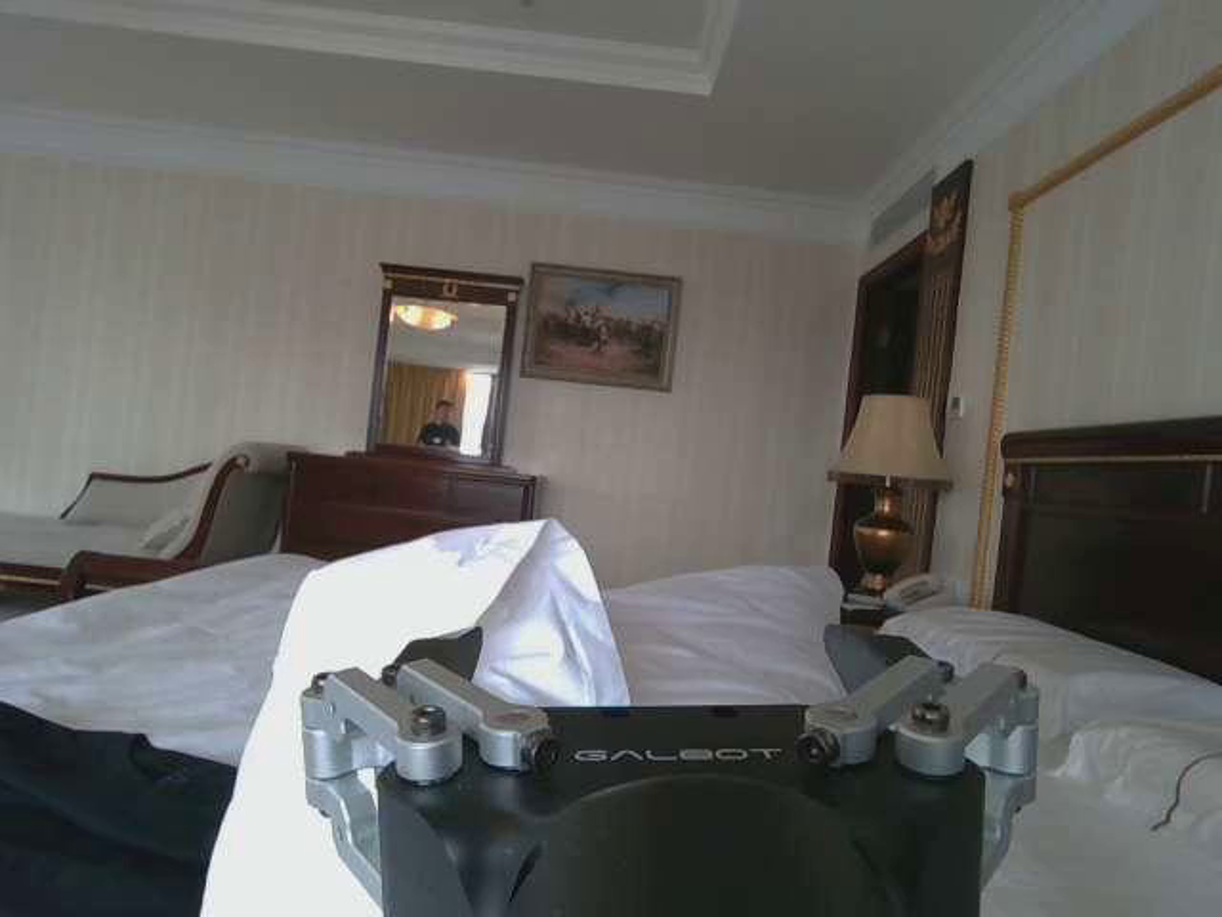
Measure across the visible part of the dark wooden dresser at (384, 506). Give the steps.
Physical size: about 112.5 cm
Edge pixels: (287, 506), (533, 506)
Size in the image = 533 - 287 = 246 px
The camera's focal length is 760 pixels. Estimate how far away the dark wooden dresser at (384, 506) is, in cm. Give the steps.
Distance = focal length * physical size / size in the image = 760 * 112.5 / 246 = 347.6 cm
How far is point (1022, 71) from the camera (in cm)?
245.6
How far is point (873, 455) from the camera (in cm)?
259.4
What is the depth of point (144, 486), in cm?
376.2
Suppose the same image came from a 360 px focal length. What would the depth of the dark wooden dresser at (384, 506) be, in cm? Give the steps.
Distance = focal length * physical size / size in the image = 360 * 112.5 / 246 = 164.6 cm
